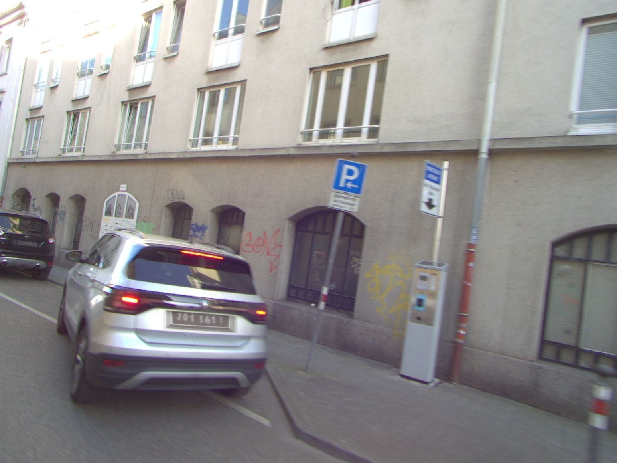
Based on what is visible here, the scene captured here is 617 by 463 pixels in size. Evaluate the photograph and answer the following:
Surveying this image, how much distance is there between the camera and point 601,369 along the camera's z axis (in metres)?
5.40

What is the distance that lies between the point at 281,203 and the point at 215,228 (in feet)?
7.06

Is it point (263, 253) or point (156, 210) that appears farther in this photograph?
point (156, 210)

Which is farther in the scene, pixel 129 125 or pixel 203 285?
pixel 129 125

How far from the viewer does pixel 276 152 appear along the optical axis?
26.7ft

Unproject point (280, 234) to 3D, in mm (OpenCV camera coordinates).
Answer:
(-587, 53, 8018)

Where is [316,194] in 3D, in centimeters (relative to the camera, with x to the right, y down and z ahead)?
(15, -68, 770)

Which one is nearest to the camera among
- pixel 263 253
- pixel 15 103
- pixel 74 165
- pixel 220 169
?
pixel 263 253

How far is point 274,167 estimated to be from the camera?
830 cm

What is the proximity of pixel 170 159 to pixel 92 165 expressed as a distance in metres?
4.01

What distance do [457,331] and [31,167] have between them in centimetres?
1586

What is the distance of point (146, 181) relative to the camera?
10.6 meters

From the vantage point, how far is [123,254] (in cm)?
352

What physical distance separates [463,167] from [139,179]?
27.6 feet

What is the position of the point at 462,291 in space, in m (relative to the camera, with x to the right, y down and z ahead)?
(2.32, 0.87, 6.12)

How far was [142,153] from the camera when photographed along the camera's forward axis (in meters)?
10.7

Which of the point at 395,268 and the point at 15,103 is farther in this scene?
the point at 15,103

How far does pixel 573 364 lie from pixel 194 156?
326 inches

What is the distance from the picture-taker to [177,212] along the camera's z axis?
10.4m

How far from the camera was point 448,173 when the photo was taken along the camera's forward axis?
254 inches

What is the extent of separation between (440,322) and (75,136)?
13525mm

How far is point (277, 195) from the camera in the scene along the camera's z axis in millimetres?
8175

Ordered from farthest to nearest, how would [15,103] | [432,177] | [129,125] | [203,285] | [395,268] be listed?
[15,103] > [129,125] > [395,268] > [432,177] > [203,285]
